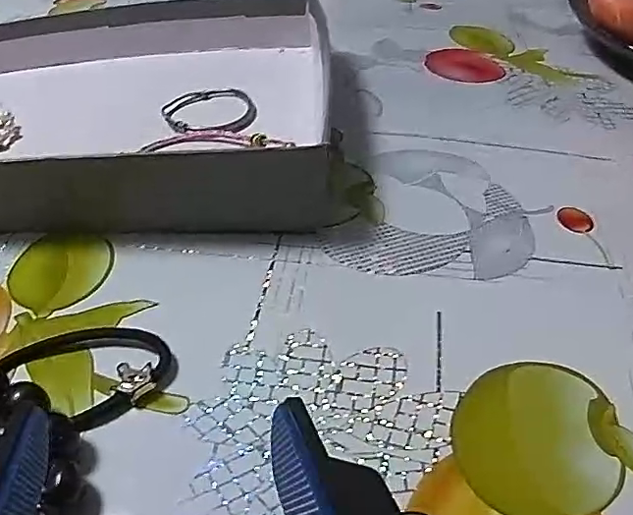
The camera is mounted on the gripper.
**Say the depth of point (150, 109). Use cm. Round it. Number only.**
31

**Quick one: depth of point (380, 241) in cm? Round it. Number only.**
22

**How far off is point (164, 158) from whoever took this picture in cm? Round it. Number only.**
20

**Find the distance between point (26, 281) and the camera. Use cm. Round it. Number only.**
20

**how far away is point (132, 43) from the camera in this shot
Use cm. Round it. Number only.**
36

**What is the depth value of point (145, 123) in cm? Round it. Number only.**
29

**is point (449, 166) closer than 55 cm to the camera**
Yes.

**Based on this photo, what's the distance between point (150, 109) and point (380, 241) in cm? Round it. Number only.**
15

